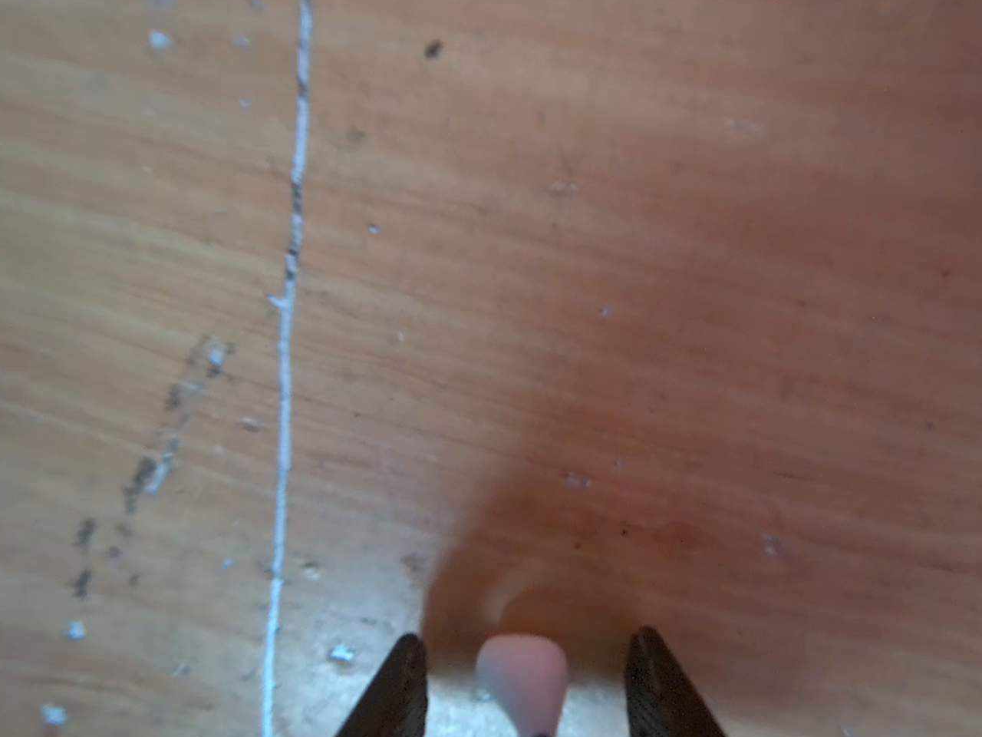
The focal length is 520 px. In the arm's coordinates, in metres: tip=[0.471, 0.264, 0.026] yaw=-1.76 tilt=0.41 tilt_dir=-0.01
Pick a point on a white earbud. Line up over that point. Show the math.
White earbud: pixel (523, 661)
Where the gripper would land: (524, 652)
Error right in the picture ~ -0.001 m
Error up in the picture ~ -0.002 m
Picture right, in the arm's axes = (cos(yaw), sin(yaw)) = (cos(-1.76), sin(-1.76)) = (-0.188, -0.982)
Picture up, in the arm's axes = (-sin(yaw), cos(yaw)) = (0.982, -0.188)
Move = error right * picture right + error up * picture up = -0.001 * (-0.188, -0.982) + (-0.002) * (0.982, -0.188) = (-0.002, 0.001) m
New position = tip + move = (0.471, 0.264) + (-0.002, 0.001) = (0.469, 0.265) m
Distance to move = sqrt((-0.002)**2 + 0.001**2) = 0.002 m
Lined up already (within 0.02 m)? 0.002 < 0.02, so yes
